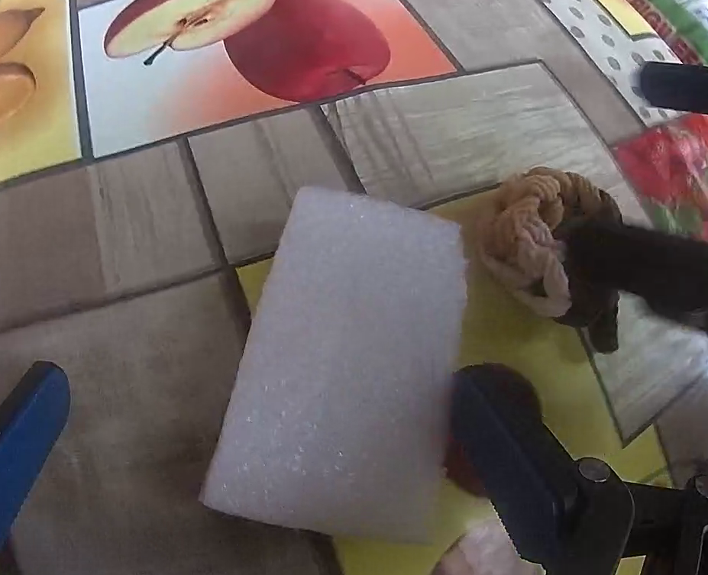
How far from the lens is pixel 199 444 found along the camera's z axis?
115 millimetres

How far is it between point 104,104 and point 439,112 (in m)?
0.131

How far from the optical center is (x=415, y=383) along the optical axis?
0.369 feet

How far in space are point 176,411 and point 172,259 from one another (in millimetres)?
46

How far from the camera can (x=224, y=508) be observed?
93 millimetres

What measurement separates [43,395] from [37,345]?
0.038 metres

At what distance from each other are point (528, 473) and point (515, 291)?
7.5cm

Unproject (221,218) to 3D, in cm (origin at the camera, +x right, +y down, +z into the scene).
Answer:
(-4.1, -2.2, 14.2)

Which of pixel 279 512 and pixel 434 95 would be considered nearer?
pixel 279 512

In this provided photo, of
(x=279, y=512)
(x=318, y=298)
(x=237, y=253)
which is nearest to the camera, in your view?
(x=279, y=512)

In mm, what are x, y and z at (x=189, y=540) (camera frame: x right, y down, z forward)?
(-39, 67, 104)

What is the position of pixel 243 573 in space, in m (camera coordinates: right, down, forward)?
(-0.024, 0.075, 0.104)

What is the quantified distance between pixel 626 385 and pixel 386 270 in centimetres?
10.2

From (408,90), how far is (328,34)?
0.044 m

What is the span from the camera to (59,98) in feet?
0.489

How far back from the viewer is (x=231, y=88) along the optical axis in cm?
16.3

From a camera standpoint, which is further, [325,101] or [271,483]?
[325,101]

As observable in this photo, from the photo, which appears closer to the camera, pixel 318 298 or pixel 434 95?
pixel 318 298

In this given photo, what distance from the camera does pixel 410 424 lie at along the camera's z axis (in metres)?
0.108

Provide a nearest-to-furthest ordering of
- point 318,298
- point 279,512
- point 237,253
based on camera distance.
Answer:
1. point 279,512
2. point 318,298
3. point 237,253

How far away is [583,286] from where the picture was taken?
13.3cm

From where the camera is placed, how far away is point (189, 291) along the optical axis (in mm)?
130

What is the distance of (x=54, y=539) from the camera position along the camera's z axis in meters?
0.095
